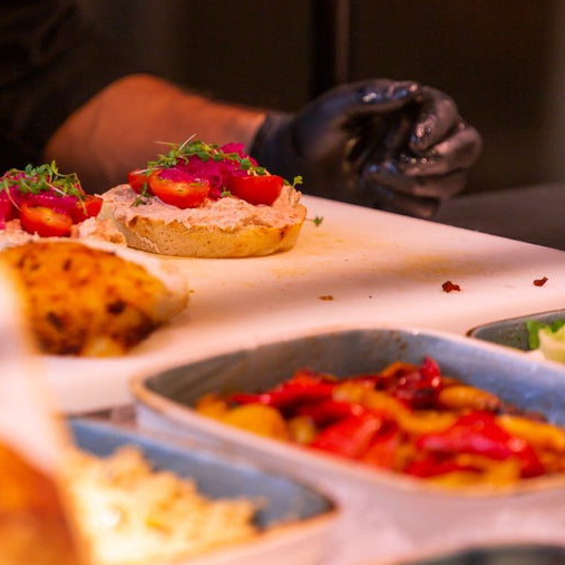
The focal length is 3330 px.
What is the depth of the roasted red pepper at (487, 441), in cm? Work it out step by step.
Edges: (418, 440), (542, 471)
Real size ≈ 5.0 cm
Size in the image = √((542 - 418)² + (471 - 440)²) = 128 px
Distance = focal length × real size / size in the image = 3330 × 5.0 / 128 = 130.1 cm
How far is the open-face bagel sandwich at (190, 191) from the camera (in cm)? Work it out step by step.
Edges: (102, 207), (306, 207)
Real size ≈ 10.3 cm
Size in the image = 306 - 102 = 204 px
Distance = focal length × real size / size in the image = 3330 × 10.3 / 204 = 168.1 cm
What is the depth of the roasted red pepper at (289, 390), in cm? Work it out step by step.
Edges: (230, 402), (337, 378)
Real size ≈ 4.6 cm
Size in the image = √((337 - 230)² + (402 - 378)²) = 110 px
Distance = focal length × real size / size in the image = 3330 × 4.6 / 110 = 139.3 cm
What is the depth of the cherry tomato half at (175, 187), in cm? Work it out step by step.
Edges: (148, 180), (206, 200)
Real size ≈ 3.1 cm
Size in the image = √((206 - 148)² + (200 - 180)²) = 61 px
Distance = focal length × real size / size in the image = 3330 × 3.1 / 61 = 169.2 cm
